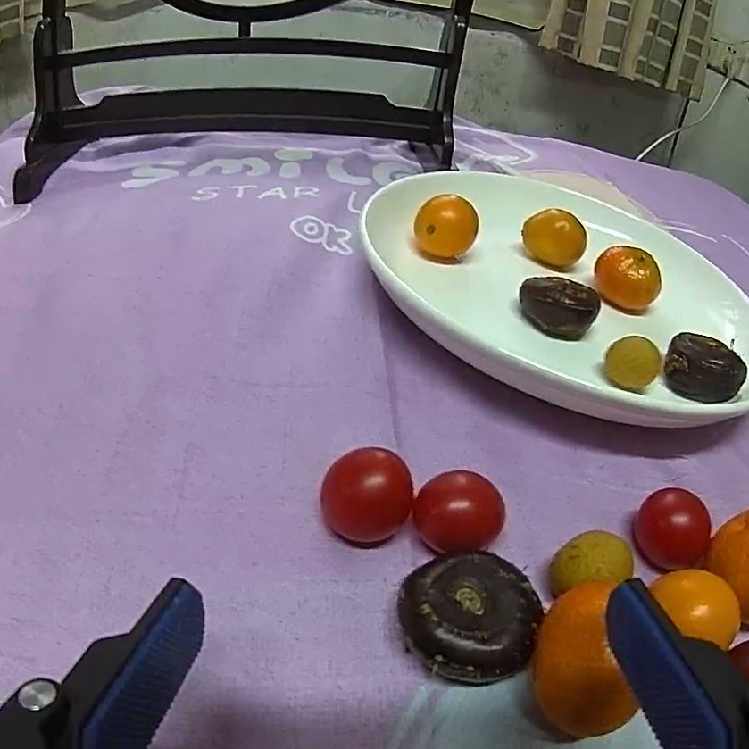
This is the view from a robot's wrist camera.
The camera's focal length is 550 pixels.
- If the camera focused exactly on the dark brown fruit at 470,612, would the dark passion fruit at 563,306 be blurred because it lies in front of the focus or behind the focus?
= behind the focus
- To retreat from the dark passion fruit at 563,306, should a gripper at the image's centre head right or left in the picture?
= left
